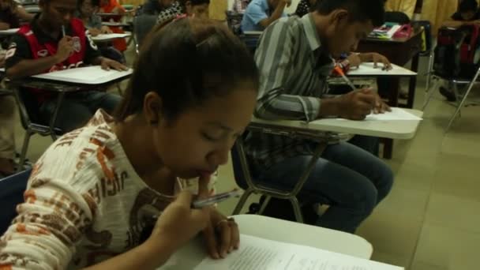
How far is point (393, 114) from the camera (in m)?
1.56
